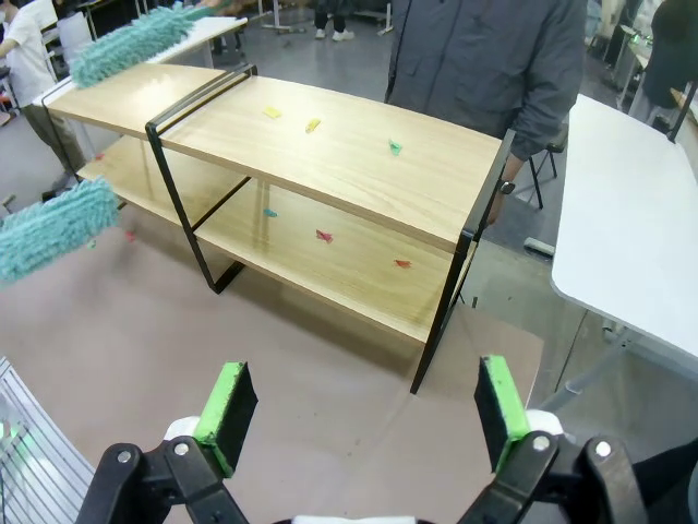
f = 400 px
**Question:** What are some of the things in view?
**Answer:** In view are a two-level shelf unit, fluffy dusters, small scraps, a white table, people and a pair of gripper fingers.

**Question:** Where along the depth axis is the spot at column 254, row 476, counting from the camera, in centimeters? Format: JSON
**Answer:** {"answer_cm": 51.3}

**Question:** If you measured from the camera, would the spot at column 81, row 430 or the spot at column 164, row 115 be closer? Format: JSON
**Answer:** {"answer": "spot at column 164, row 115"}

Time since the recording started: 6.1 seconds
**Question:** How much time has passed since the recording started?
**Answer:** 6.1 seconds have passed since the recording started.

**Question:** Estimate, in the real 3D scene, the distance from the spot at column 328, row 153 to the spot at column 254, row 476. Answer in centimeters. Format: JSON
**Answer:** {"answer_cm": 45.6}

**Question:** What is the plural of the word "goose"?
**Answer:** The plural of "goose" is "geese".

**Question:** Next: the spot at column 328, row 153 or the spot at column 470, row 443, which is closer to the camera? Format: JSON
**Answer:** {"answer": "spot at column 328, row 153"}

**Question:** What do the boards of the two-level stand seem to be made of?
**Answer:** The boards seem to be made of light wood.

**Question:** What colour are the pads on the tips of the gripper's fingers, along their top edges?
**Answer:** The top edges of the pads are bright green.

